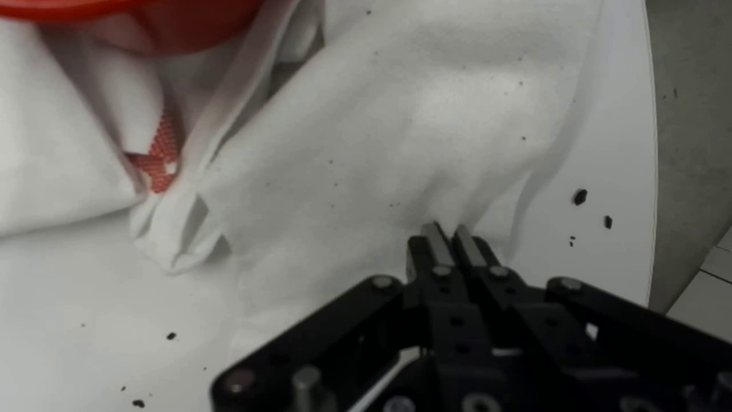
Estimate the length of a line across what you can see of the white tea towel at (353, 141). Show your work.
True span: about 15.6 cm
Opposite edges: (202, 196), (583, 58)
Span in pixels = sqrt((583 - 202)^2 + (196 - 58)^2) = 405 px
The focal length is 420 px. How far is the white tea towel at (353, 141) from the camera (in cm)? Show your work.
Distance from the camera = focal length * true span / span in pixels = 420 * 15.6 / 405 = 16.2 cm
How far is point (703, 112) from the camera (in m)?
0.991
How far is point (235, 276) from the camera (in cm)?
18.5
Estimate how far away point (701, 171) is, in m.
1.022
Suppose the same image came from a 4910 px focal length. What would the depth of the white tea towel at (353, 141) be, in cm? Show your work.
Distance from the camera = focal length * true span / span in pixels = 4910 * 15.6 / 405 = 189.1 cm
